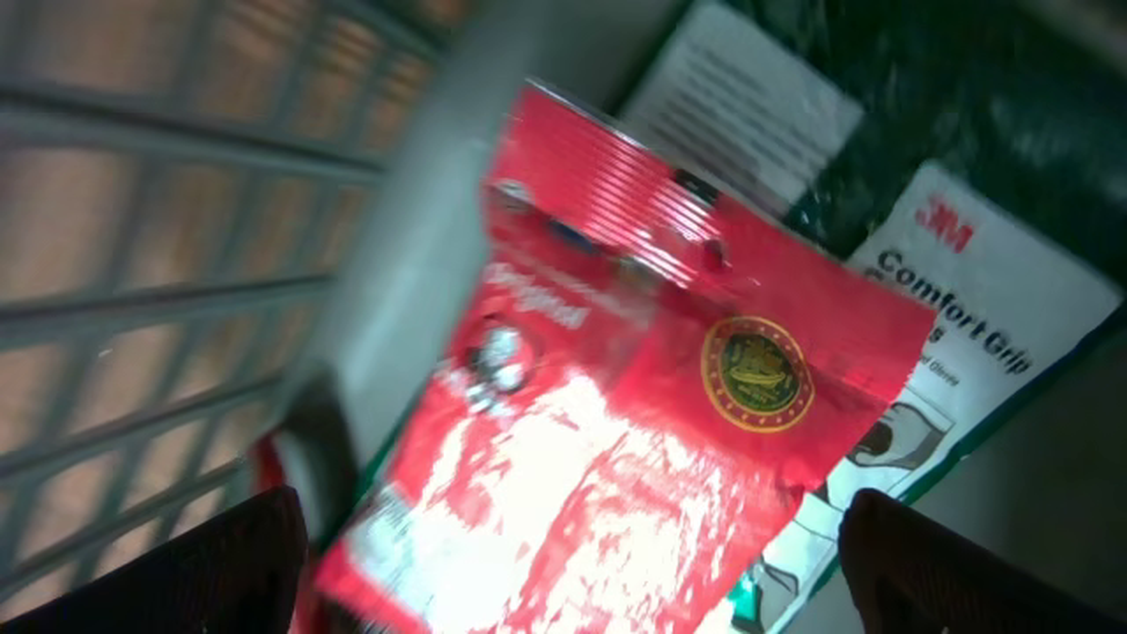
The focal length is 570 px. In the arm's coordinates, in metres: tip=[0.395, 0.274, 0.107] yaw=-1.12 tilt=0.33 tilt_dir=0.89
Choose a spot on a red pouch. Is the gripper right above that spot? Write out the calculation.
Red pouch: at (618, 405)
Going straight down, the gripper lands at: (590, 424)
Error right in the picture ≈ 0.007 m
Error up in the picture ≈ 0.005 m
Picture right, in the arm's axes = (cos(yaw), sin(yaw)) = (cos(-1.12), sin(-1.12)) = (0.436, -0.900)
Picture up, in the arm's axes = (-sin(yaw), cos(yaw)) = (0.900, 0.436)
Move = error right · picture right + error up · picture up = 0.007 · (0.436, -0.900) + 0.005 · (0.900, 0.436) = (0.008, -0.004) m
Goal = tip + move = (0.395, 0.274) + (0.008, -0.004) = (0.403, 0.270) m
Distance to move = √(0.008² + (-0.004)²) = 0.009 m
Lined up (within 0.02 m)? 0.009 < 0.02, so yes
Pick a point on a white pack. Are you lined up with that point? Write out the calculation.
White pack: at (951, 335)
Going straight down, the gripper lands at: (590, 424)
Error right in the picture ≈ 0.093 m
Error up in the picture ≈ 0.022 m
Picture right, in the arm's axes = (cos(yaw), sin(yaw)) = (cos(-1.12), sin(-1.12)) = (0.436, -0.900)
Picture up, in the arm's axes = (-sin(yaw), cos(yaw)) = (0.900, 0.436)
Move = error right · picture right + error up · picture up = 0.093 · (0.436, -0.900) + 0.022 · (0.900, 0.436) = (0.060, -0.074) m
Goal = tip + move = (0.395, 0.274) + (0.060, -0.074) = (0.455, 0.200) m
Distance to move = √(0.060² + (-0.074)²) = 0.095 m
Lined up (within 0.02 m)? 0.095 ≥ 0.02, so no
